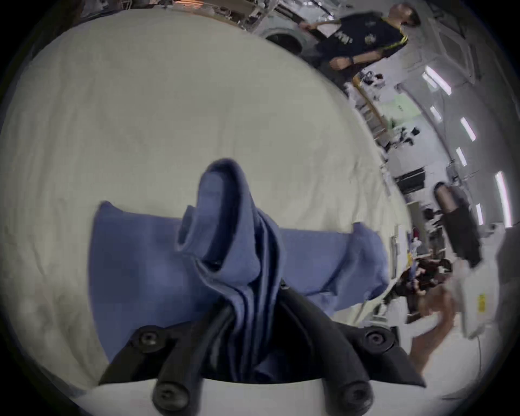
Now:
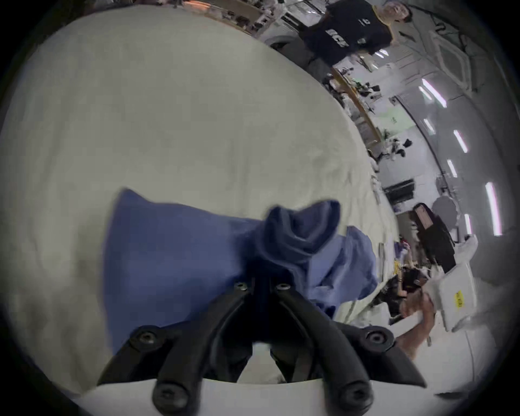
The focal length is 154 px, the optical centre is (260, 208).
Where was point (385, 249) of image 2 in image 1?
[397, 242]
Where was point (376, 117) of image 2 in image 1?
[382, 105]
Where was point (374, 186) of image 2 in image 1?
[383, 176]
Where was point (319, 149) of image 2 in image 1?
[321, 142]
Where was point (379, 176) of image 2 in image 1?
[389, 165]
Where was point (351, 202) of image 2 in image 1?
[358, 196]
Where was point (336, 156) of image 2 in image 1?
[340, 148]
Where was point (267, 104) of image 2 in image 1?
[261, 100]
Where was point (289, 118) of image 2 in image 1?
[286, 112]
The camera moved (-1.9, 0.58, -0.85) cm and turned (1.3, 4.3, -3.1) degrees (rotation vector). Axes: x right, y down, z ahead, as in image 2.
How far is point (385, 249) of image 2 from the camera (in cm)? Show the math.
Same point in image 1: (397, 242)
Lens distortion: too large to triangulate
Depth: about 53.5 cm
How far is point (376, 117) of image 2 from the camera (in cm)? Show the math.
Same point in image 1: (382, 105)
Lens distortion: too large to triangulate
Depth: about 353.5 cm
